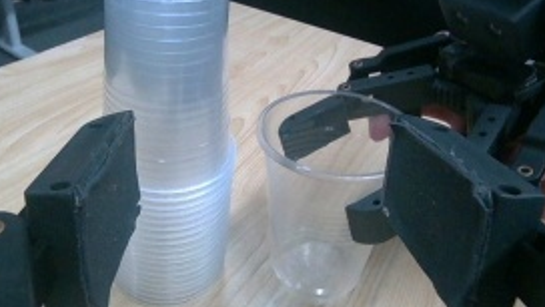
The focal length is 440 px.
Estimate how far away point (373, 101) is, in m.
0.215
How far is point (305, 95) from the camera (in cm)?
21.9
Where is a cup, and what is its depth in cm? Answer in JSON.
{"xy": [327, 159], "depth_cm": 23.3}
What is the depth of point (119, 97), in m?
0.185
